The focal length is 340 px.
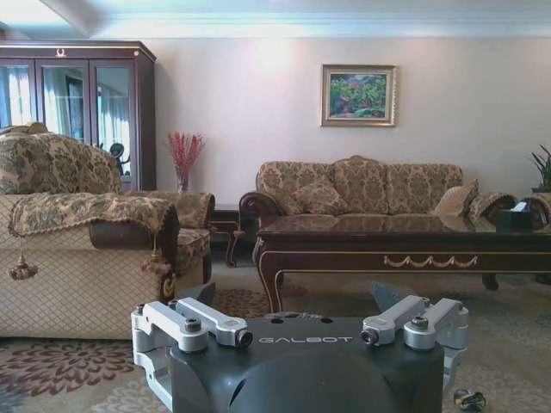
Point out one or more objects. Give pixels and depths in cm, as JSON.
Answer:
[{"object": "table", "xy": [405, 245], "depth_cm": 164.2}, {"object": "wrapper", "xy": [469, 398], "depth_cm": 110.1}]

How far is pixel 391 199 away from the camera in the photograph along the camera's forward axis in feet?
11.053

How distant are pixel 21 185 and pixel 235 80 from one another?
263.6cm

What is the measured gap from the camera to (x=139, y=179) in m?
3.322

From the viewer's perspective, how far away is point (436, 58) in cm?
358.6

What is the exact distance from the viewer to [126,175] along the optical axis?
334.1 cm

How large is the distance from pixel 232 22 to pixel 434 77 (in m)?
2.236

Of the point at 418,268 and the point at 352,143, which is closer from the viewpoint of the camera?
the point at 418,268

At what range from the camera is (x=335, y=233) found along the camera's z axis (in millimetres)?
1607

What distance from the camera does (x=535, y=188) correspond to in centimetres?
349.7

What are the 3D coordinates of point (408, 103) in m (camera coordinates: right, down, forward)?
(1.420, -1.155, 3.627)

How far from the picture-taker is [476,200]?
287.8 centimetres

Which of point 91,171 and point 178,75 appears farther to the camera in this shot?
point 178,75

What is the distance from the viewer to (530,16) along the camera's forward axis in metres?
3.535

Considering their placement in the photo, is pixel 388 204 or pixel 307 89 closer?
pixel 388 204

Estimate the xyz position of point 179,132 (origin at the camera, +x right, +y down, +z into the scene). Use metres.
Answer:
(-1.055, -0.861, 3.688)

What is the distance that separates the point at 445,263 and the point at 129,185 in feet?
9.102

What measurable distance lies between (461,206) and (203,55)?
2968 mm
